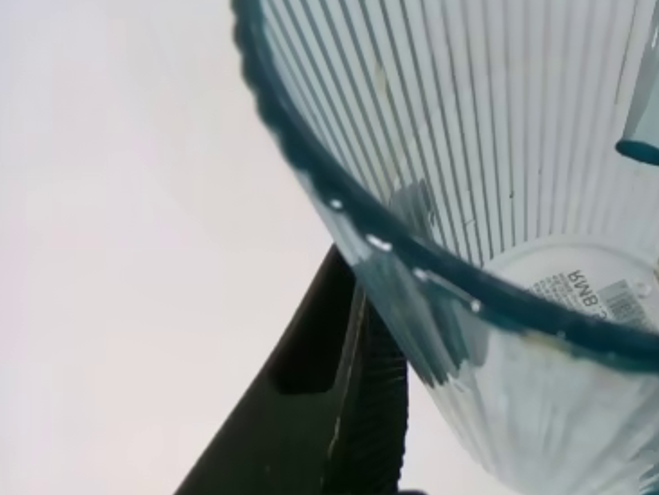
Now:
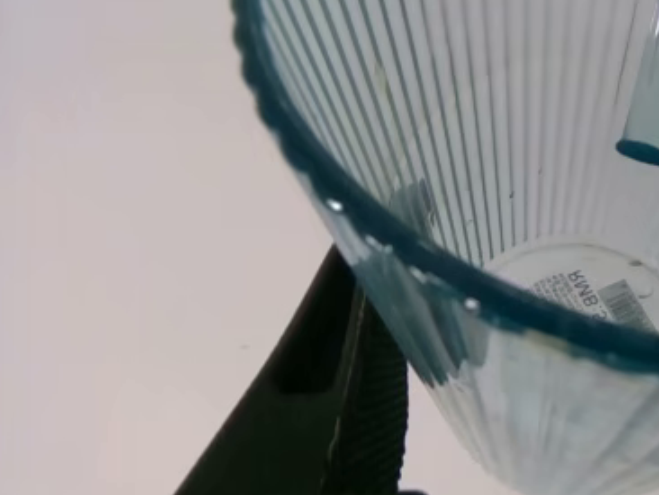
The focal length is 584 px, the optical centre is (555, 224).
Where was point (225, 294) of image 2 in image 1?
[36, 236]
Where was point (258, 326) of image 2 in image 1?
[77, 278]
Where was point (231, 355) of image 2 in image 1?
[37, 310]
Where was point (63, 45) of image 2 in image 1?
out of view
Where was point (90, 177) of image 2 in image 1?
out of view
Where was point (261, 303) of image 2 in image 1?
[84, 251]
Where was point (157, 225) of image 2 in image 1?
out of view
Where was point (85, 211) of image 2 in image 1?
out of view
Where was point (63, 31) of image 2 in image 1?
out of view
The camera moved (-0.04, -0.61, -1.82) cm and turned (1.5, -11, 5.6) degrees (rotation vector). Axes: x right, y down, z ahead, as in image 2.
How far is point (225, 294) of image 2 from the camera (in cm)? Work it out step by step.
In image 1: (36, 236)
Lens distortion: too large to triangulate
Depth by eye ~ 40.3 cm
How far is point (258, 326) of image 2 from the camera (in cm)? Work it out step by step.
In image 1: (77, 278)
Lens distortion: too large to triangulate
Depth by eye ~ 40.6 cm
